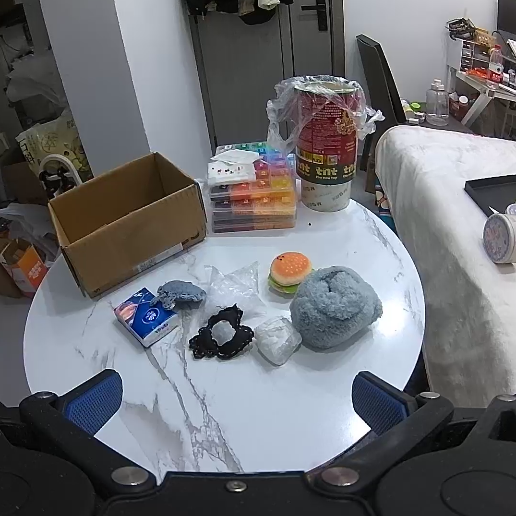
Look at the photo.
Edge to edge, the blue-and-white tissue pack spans 5.0 centimeters.
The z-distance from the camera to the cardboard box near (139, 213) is 44.6 centimeters.
